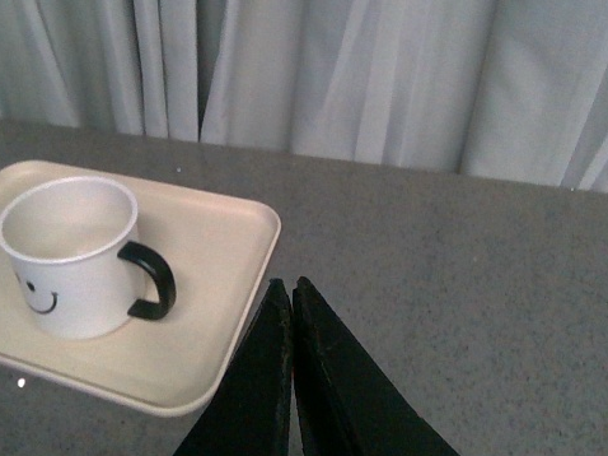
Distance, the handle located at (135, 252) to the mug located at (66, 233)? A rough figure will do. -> 90mm
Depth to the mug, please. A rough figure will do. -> 392mm
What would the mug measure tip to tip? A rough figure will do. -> 118mm
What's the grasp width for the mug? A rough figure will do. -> 85mm
